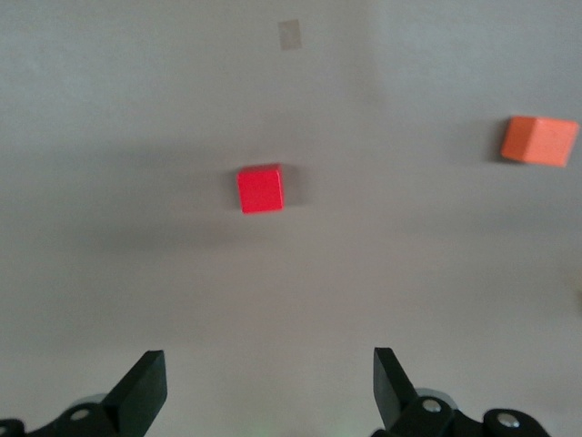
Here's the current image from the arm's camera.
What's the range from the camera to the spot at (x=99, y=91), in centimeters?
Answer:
Around 41.2 cm.
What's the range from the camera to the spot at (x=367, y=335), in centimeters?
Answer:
Around 53.5 cm.
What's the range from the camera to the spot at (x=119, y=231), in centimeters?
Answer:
Around 47.2 cm.
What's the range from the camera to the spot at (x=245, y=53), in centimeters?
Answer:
Around 40.0 cm.
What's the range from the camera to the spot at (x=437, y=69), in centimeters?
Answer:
Around 40.8 cm.
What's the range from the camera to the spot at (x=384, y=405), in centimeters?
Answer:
Around 12.9 cm.
